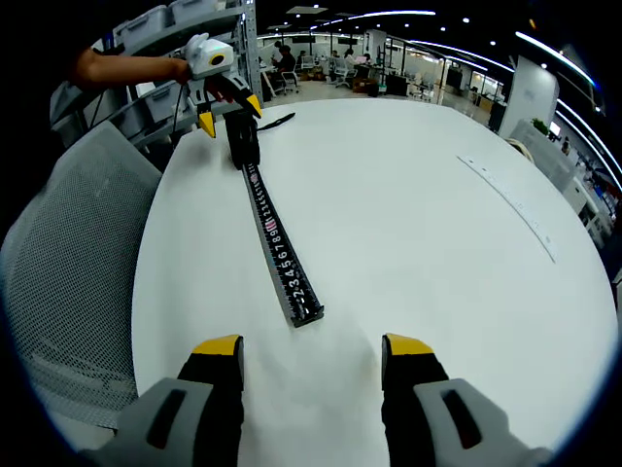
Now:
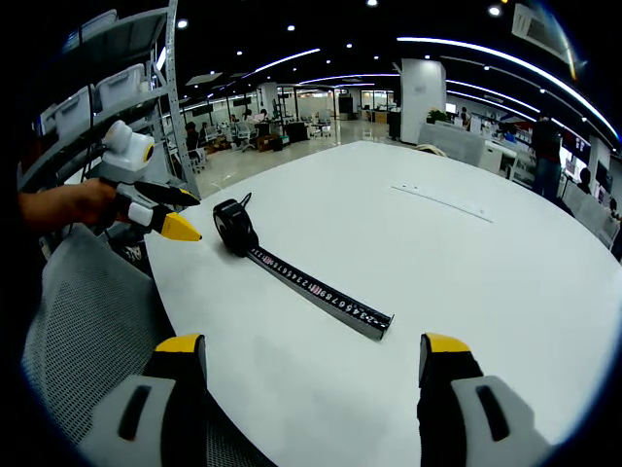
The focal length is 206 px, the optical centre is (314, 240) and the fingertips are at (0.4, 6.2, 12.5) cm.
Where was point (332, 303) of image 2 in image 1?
[274, 248]
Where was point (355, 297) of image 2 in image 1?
[302, 258]
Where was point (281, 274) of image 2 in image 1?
[254, 195]
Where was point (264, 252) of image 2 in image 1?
[256, 170]
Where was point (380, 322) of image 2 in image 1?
[305, 305]
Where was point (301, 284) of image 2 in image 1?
[263, 213]
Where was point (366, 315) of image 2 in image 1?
[297, 285]
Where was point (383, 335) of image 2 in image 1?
[303, 325]
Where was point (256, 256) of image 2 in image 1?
[247, 171]
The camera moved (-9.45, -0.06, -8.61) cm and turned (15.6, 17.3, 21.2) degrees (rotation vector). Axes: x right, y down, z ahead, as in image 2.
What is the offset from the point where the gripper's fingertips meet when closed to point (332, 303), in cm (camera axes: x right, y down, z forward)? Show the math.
In image 1: (274, 248)
Lens distortion: small
Corrected for the turn = (274, 248) rotated by (-15.6, -17.3, -21.2) degrees = (218, 339)
Parallax in x = 218 − 332 = -114 px
Pixels from centre = 218 − 314 = -96 px
Depth = (focal length × move right − pixels from centre × move ahead) ÷ parallax = (206 × (-9.45) − (-96) × (-8.61)) ÷ (-114) = (-1946.7 − 826.56) ÷ (-114) = -2773.26 ÷ (-114) = 24.3 cm
Right of the camera ≈ 2.3 cm
Down from the camera ≈ 7.6 cm
Offset = (right, down, depth) − fingertips = (2.3, 7.6, 24.3) − (0.4, 6.2, 12.5) = (1.9, 1.4, 11.8) cm
Would closing now pinch that exact spot? no
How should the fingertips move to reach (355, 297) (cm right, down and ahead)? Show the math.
In image 1: (302, 258)
Lens distortion: small
Corrected for the turn = (302, 258) rotated by (-15.6, -17.3, -21.2) degrees = (254, 336)
Parallax in x = 254 − 355 = -101 px
Pixels from centre = 254 − 314 = -60 px
Depth = (focal length × move right − pixels from centre × move ahead) ÷ parallax = (206 × (-9.45) − (-60) × (-8.61)) ÷ (-101) = (-1946.7 − 516.6) ÷ (-101) = -2463.3 ÷ (-101) = 24.4 cm
Right of the camera ≈ 5.1 cm
Down from the camera ≈ 7.0 cm
Offset = (right, down, depth) − fingertips = (5.1, 7.0, 24.4) − (0.4, 6.2, 12.5) = (4.7, 0.8, 11.9) cm
Would closing now pinch that exact spot? no
